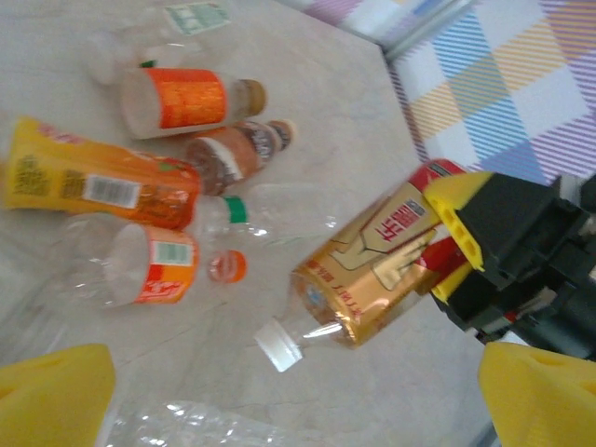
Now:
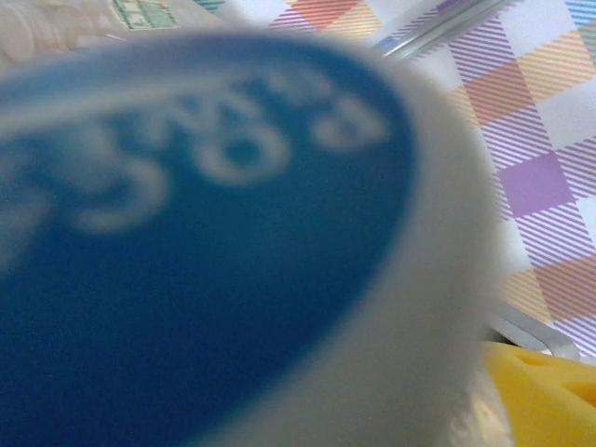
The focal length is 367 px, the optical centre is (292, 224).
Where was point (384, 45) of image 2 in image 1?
out of view
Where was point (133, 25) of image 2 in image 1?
[189, 30]
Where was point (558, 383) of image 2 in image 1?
on the gripper
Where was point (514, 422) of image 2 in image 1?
moved
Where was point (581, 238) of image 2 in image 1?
out of view
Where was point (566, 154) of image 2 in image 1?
out of view
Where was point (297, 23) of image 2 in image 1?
out of view
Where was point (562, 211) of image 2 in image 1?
out of view
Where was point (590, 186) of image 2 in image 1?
out of view
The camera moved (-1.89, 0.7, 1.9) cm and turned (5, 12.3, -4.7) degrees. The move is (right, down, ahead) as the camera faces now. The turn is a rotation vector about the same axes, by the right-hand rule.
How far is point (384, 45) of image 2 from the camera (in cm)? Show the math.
Match in image 1: out of view, so can't triangulate
Depth: about 71.7 cm
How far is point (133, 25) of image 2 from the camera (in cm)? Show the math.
Match in image 1: (189, 30)
Lens distortion: small
Without the rotation = (189, 30) rotated by (-5, -12.3, 4.7) degrees = (120, 44)
Parallax in y = 44 - 25 = 19 px
Pixels from centre = 44 - 224 = -180 px
Depth = (focal length * move down - pixels from centre * move ahead) / parallax = (367 * 0.7 - (-180) * 1.9) / 19 = (256.9 - (-342)) / 19 = 598.9 / 19 = 31.5 cm
